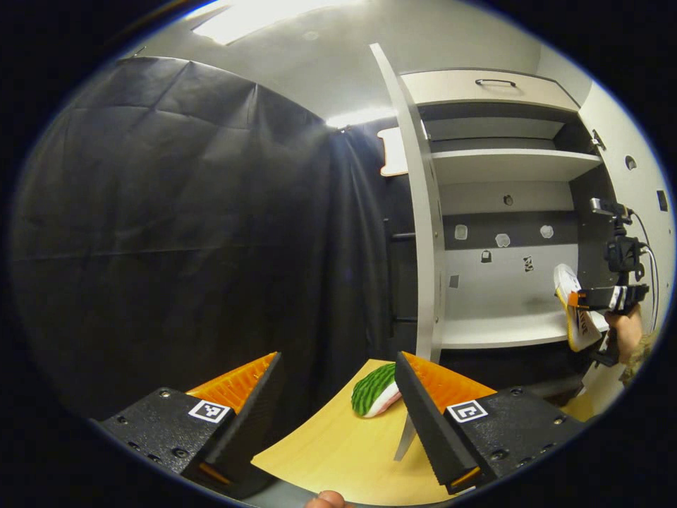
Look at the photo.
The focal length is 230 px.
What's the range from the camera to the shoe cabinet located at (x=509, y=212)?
About 19.5 inches.
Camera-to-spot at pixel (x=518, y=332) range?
About 14.7 inches.
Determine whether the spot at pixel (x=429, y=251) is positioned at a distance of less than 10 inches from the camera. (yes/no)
Yes.
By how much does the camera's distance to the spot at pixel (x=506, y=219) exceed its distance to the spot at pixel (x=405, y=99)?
About 12.6 inches.
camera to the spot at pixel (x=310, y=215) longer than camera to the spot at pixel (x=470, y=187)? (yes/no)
Yes.
